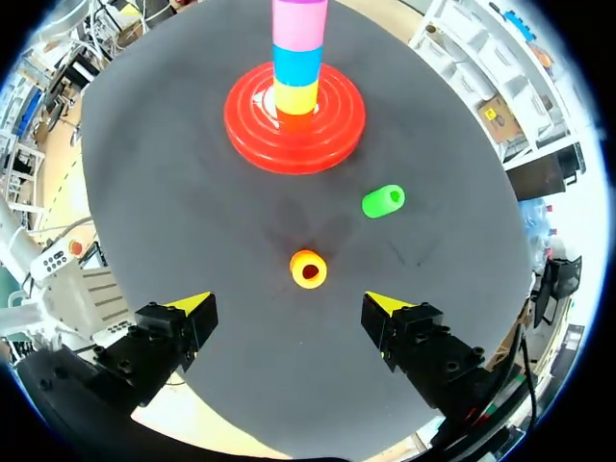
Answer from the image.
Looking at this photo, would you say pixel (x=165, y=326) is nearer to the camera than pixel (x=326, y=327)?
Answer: Yep
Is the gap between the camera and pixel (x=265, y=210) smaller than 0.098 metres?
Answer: Nope
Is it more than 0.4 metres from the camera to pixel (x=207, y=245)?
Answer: Nope
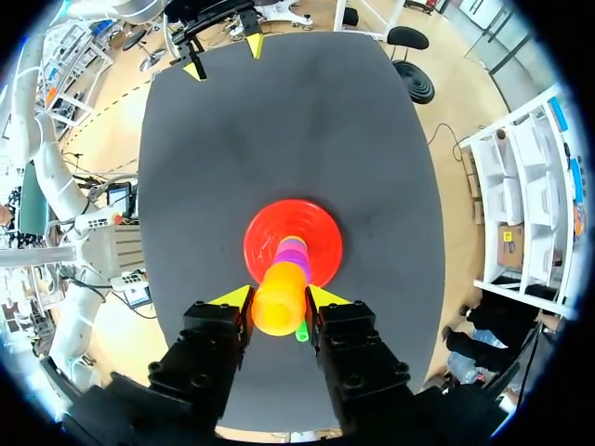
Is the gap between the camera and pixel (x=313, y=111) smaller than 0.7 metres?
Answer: Yep
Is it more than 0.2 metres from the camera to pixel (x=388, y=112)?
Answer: Yep
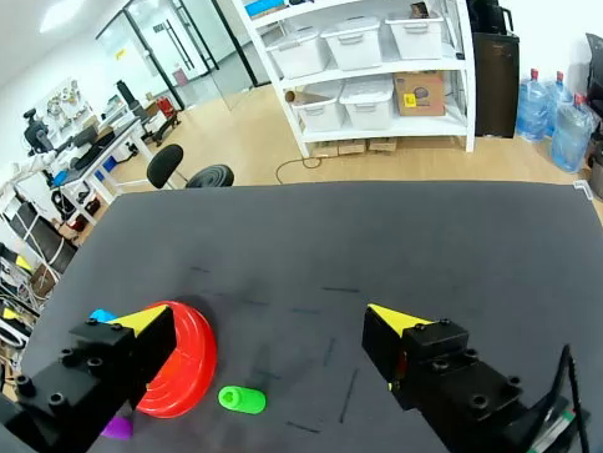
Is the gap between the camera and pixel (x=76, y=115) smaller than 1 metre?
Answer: Nope
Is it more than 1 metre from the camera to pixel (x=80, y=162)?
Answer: Yep
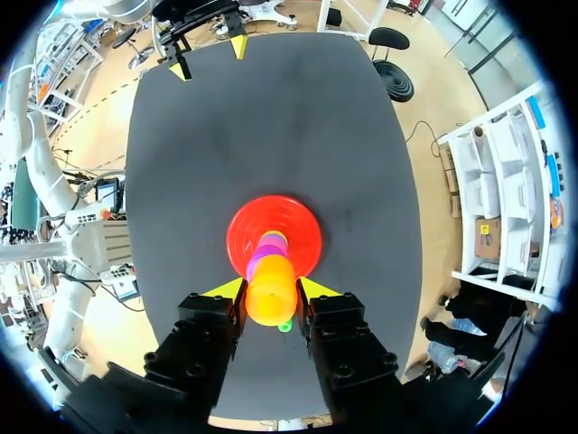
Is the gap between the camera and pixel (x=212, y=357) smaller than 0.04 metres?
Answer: Nope
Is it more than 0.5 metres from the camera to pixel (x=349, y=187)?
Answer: Nope
